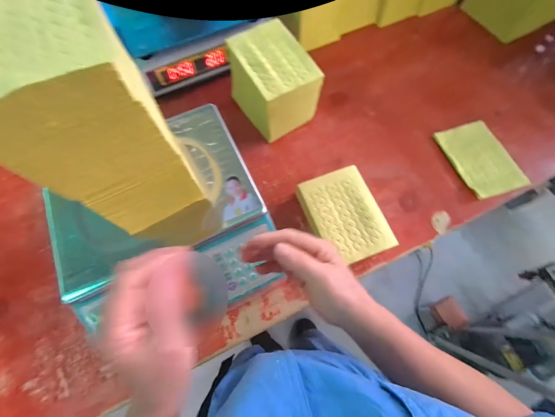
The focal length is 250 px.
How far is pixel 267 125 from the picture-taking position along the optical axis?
478 mm

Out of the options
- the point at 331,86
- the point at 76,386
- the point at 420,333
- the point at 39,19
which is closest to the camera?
the point at 39,19

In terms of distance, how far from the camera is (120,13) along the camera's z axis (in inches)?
18.60

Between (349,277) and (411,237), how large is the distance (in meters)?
0.249

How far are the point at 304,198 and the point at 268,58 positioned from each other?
0.256 meters

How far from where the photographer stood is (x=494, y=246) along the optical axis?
4.101ft

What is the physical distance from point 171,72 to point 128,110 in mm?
384

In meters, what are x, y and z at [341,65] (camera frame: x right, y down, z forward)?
(0.156, -0.345, 0.601)

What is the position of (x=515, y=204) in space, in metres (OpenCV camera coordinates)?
(1.238, -0.021, 1.295)

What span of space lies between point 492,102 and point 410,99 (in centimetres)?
18.9

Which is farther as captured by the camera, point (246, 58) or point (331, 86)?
point (331, 86)

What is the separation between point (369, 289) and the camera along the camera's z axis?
1182 mm

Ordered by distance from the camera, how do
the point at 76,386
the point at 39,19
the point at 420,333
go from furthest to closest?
the point at 420,333
the point at 76,386
the point at 39,19

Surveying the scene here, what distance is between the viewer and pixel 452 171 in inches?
19.33

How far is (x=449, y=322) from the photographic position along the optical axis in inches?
39.91

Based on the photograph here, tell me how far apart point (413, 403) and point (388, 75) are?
64.4 cm

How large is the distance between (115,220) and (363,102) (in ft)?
1.756

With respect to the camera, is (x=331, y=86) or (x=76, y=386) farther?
(x=331, y=86)

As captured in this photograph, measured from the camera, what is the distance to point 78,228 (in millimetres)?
374

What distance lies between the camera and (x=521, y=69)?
1.998 feet

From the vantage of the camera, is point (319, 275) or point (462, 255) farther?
point (462, 255)

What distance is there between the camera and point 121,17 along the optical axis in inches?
18.60

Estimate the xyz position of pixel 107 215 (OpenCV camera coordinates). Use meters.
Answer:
(-0.208, 0.008, 0.305)
